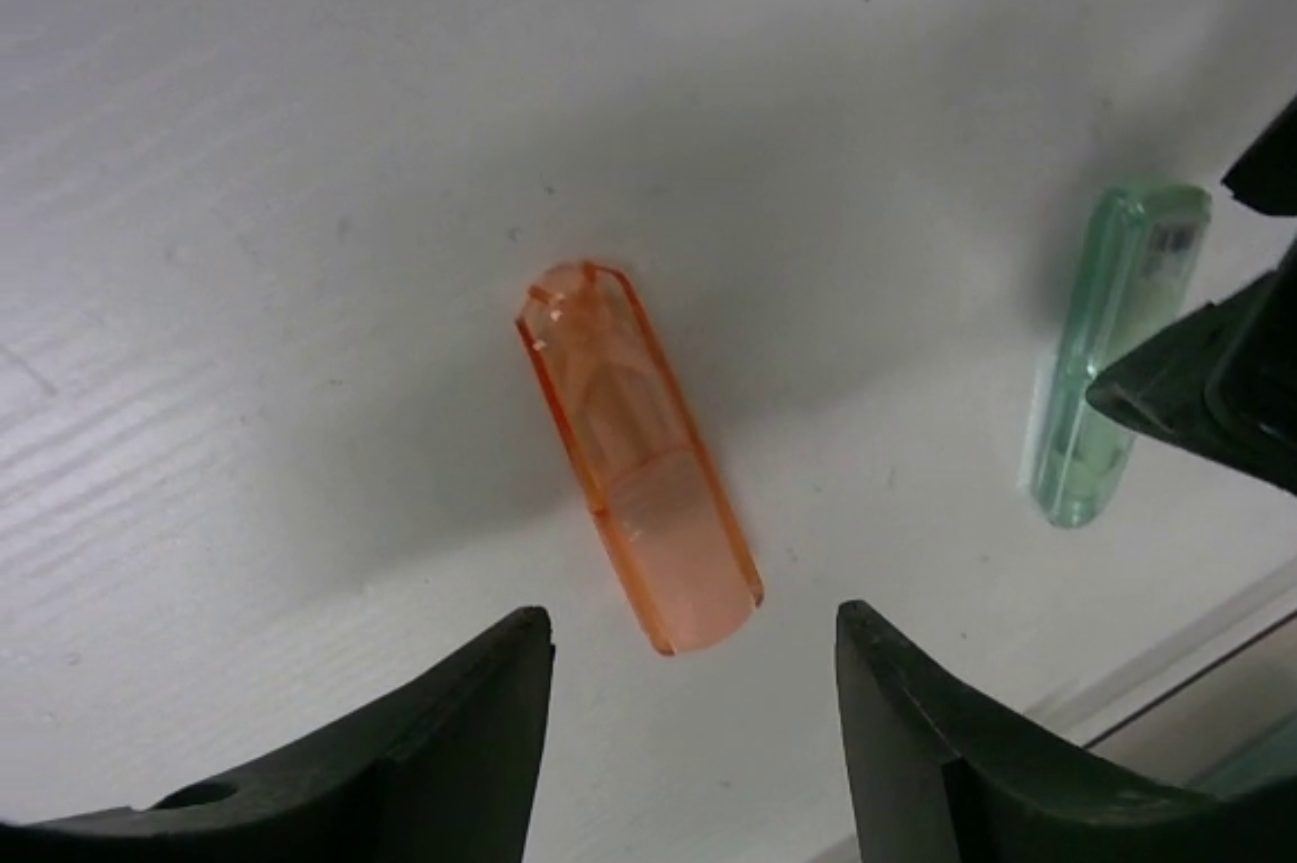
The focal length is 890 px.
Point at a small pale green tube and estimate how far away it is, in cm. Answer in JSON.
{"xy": [1147, 225], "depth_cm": 18.3}
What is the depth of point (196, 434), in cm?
13.7
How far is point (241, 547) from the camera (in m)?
0.149
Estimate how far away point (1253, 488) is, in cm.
27.0
